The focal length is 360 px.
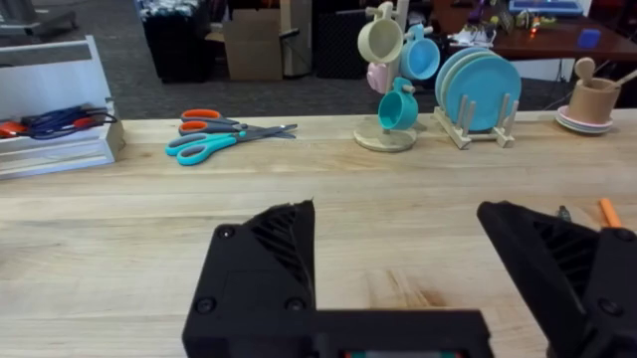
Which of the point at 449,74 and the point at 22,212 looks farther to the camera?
the point at 449,74

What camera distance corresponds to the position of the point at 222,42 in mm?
3180

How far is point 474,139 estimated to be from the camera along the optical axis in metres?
0.578

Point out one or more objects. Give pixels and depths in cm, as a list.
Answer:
- mug tree [391, 85]: 53.2 cm

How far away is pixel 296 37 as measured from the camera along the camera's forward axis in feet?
9.957

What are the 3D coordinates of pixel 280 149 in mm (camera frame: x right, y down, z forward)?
(-56, -52, 570)

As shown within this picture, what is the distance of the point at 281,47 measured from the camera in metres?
3.024

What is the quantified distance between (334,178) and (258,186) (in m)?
0.106

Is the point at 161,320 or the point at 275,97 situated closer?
the point at 161,320

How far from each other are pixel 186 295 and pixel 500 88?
0.524m

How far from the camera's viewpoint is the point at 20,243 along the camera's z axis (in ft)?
1.350

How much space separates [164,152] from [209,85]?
2.772 meters

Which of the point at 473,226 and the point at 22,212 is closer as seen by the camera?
the point at 473,226

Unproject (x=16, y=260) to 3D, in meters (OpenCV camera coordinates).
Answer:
(-0.323, 0.084, 0.391)

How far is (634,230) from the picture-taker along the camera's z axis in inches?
16.34

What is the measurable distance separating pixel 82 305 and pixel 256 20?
9.511ft

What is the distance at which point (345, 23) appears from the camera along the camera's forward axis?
2933 mm

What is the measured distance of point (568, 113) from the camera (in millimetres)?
601
